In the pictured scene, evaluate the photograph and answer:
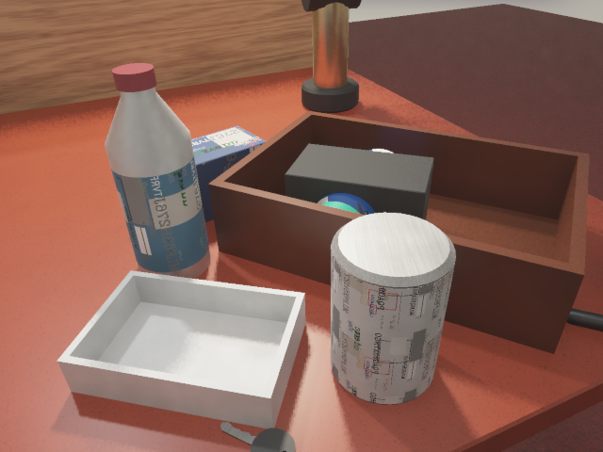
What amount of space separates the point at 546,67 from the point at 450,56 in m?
0.709

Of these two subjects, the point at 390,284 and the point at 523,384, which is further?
the point at 523,384

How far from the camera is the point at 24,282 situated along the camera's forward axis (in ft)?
1.444

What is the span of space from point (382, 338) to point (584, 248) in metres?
0.167

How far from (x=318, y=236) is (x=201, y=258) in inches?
4.45

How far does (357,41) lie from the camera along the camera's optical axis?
4.351m

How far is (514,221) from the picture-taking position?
1.622 feet

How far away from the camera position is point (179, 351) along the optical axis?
36.1 centimetres

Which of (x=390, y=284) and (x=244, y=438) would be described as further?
(x=244, y=438)

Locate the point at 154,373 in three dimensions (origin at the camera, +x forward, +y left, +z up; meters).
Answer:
(0.309, 0.095, -0.095)

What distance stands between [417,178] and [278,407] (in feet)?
0.748

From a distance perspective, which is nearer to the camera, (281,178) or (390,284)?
(390,284)

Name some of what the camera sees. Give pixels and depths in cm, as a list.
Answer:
- tray (190, 346): 36.6 cm

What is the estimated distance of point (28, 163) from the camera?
651 mm

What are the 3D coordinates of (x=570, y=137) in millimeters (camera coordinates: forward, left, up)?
(2493, -1395, 462)

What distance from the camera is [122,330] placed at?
1.250 ft

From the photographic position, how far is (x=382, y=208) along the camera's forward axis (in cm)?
42.5

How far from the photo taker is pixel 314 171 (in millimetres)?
441
